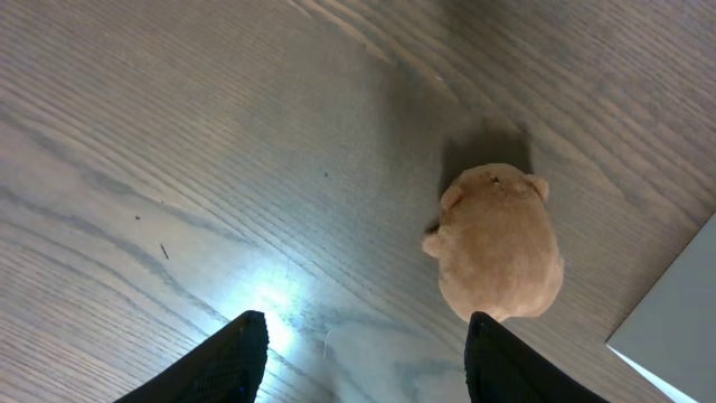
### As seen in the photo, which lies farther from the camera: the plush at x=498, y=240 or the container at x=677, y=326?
The container.

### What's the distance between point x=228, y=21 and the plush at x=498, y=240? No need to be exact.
261 millimeters.

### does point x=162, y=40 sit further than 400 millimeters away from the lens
No.

